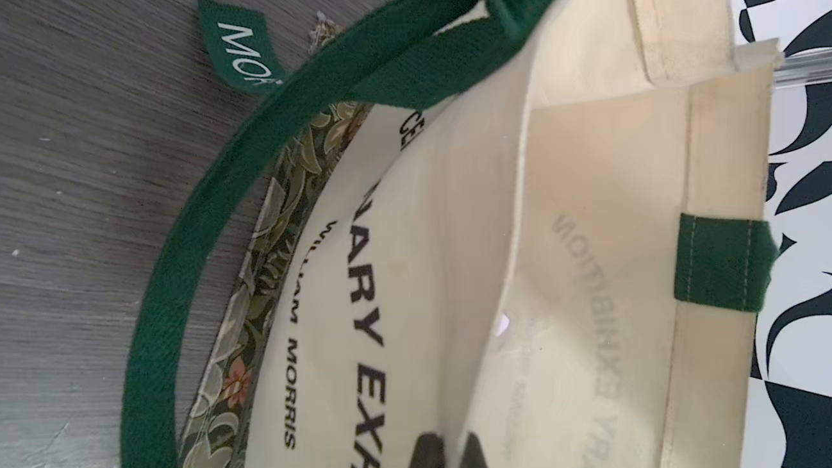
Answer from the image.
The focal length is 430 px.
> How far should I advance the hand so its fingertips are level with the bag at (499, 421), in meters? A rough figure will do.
About 0.10 m, forward only.
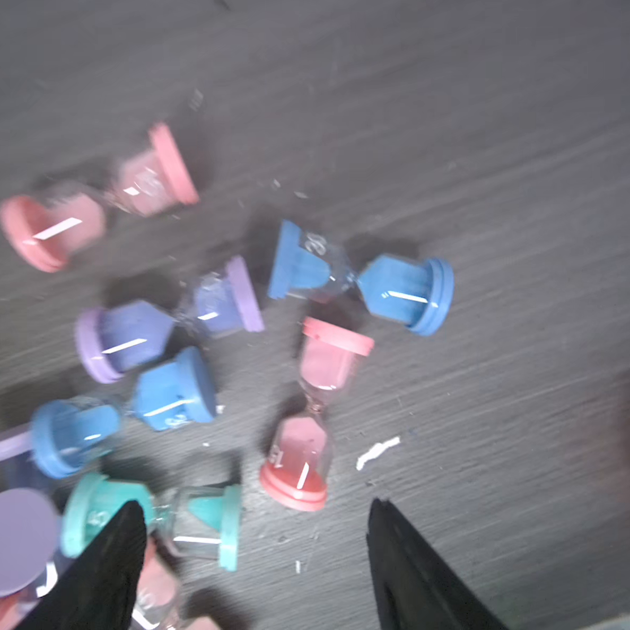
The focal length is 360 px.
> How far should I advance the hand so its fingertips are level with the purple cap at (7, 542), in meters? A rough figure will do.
About 0.05 m, forward only.
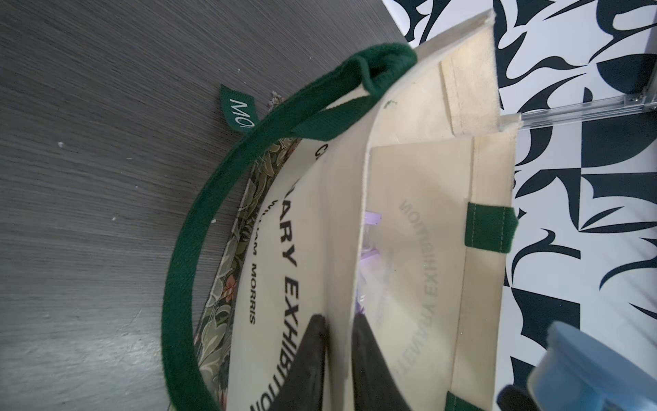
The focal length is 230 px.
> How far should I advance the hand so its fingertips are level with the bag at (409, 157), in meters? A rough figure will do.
About 0.17 m, forward only.
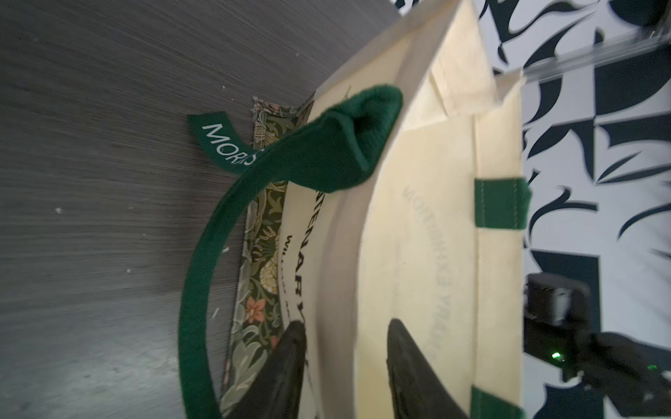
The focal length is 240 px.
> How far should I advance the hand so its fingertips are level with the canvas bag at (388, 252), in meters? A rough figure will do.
About 0.11 m, forward only.
